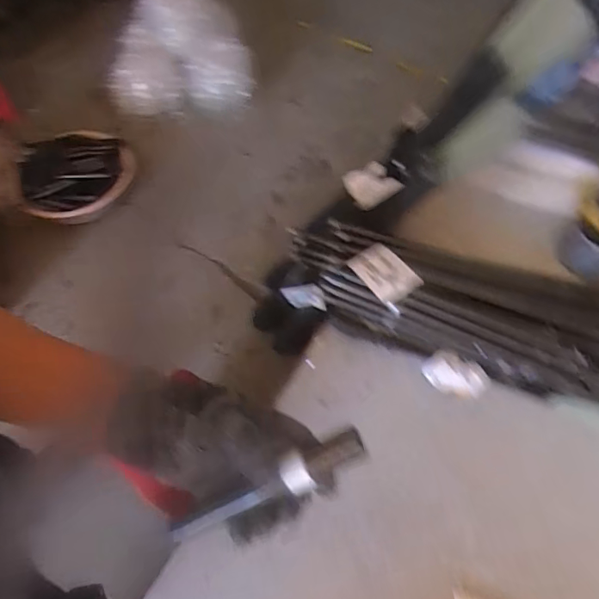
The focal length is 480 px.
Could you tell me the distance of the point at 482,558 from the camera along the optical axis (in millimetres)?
678

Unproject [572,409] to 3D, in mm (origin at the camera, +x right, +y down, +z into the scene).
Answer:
(421, 168, 760)

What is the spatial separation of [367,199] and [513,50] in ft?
1.35

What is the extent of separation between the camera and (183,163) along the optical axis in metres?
2.00

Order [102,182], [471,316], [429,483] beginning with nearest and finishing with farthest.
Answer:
1. [429,483]
2. [471,316]
3. [102,182]

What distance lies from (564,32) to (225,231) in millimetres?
1119

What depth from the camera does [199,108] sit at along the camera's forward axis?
189.1 cm

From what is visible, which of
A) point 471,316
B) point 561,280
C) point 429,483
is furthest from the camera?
point 561,280

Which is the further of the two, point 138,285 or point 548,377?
point 138,285

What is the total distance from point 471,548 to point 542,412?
0.763ft

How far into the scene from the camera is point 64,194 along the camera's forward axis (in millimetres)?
1550

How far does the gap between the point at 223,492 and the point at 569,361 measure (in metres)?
0.65

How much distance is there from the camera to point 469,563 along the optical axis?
67.6 centimetres

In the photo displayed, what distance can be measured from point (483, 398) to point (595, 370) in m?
0.18

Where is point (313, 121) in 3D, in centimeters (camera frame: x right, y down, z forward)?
(5.6, -70.8, 188.7)

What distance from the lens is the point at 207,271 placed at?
1605 millimetres

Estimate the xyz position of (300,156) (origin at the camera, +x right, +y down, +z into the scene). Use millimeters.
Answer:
(5, -571, 1889)

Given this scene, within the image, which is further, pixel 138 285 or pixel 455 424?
pixel 138 285

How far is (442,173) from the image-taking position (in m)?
0.79

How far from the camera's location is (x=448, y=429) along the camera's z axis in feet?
2.50

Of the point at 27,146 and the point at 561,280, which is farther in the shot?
the point at 27,146

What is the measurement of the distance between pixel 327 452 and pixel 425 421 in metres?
0.50

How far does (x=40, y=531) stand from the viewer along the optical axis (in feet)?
3.12
